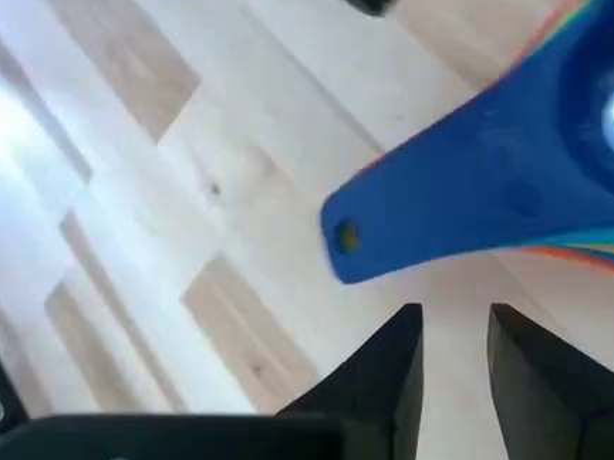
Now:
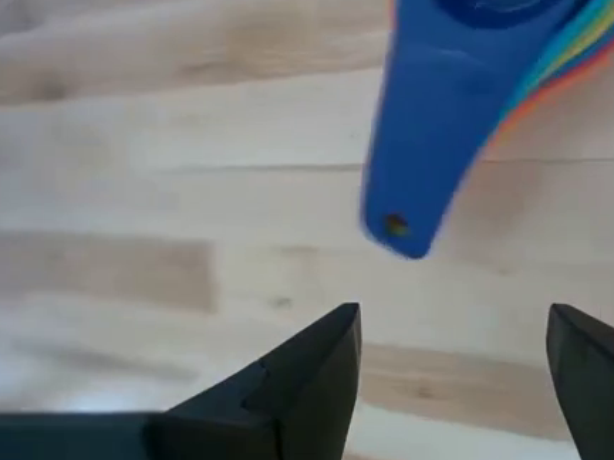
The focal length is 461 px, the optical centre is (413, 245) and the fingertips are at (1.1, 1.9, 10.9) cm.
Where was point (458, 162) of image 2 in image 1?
[452, 244]
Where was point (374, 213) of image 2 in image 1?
[335, 205]
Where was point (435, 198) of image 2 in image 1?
[403, 252]
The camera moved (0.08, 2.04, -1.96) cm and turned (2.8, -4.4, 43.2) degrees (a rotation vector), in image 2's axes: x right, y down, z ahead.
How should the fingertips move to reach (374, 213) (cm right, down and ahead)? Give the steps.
Match in image 1: (335, 205)
Lens distortion: small
With the camera's turn undone = (335, 205) rotated by (-2.8, 4.4, -43.2) degrees = (370, 277)
Disparity in y = 277 − 213 = 64 px
Pixels from centre = 277 − 245 = 32 px
Depth = (focal length × move down − pixels from centre × move ahead) ÷ disparity = (461 × 2.04 − 32 × (-1.96)) ÷ 64 = (940.44 − (-62.72)) ÷ 64 = 1003.16 ÷ 64 = 15.7 cm
Right of the camera = (x − centre x) × depth ÷ focal length = (374 − 413) × 15.7 ÷ 461 = -1.3 cm
Down from the camera = (y − centre y) × depth ÷ focal length = (213 − 245) × 15.7 ÷ 461 = -1.1 cm
Offset = (right, down, depth) − fingertips = (-1.3, -1.1, 15.7) − (1.1, 1.9, 10.9) = (-2.4, -3.0, 4.8) cm
Would the fingertips close on that exact spot? no
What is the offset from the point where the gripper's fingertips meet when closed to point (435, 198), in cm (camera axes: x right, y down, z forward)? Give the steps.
Match in image 1: (403, 252)
Lens distortion: small
With the camera's turn undone = (403, 252) rotated by (-2.8, 4.4, -43.2) degrees = (451, 265)
Disparity in y = 265 − 198 = 67 px
Pixels from centre = 265 − 245 = 20 px
Depth = (focal length × move down − pixels from centre × move ahead) ÷ disparity = (461 × 2.04 − 20 × (-1.96)) ÷ 67 = (940.44 − (-39.2)) ÷ 67 = 979.64 ÷ 67 = 14.6 cm
Right of the camera = (x − centre x) × depth ÷ focal length = (435 − 413) × 14.6 ÷ 461 = 0.7 cm
Down from the camera = (y − centre y) × depth ÷ focal length = (198 − 245) × 14.6 ÷ 461 = -1.5 cm
Offset = (right, down, depth) − fingertips = (0.7, -1.5, 14.6) − (1.1, 1.9, 10.9) = (-0.4, -3.4, 3.7) cm
Would the fingertips close on that exact spot? no
